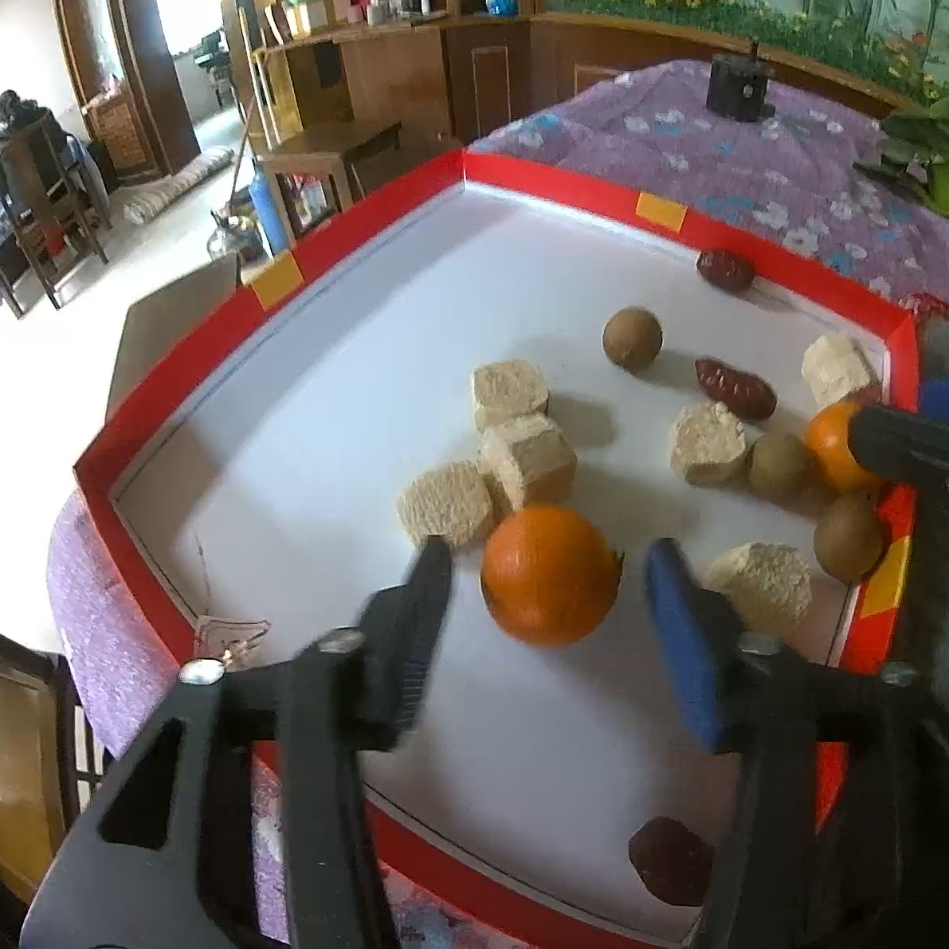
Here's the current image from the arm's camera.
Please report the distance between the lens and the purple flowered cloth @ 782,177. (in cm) The depth of the purple flowered cloth @ 782,177 is 30.9 centimeters.
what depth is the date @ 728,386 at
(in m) Along the camera's viewing axis, the date @ 728,386 is 0.164 meters out.
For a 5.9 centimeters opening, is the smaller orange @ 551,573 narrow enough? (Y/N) Y
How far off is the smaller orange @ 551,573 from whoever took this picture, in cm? The distance between the lens and the smaller orange @ 551,573 is 10.4 centimeters.
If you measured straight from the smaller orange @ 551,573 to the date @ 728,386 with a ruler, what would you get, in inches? Between the smaller orange @ 551,573 and the date @ 728,386, the distance is 3.9 inches.
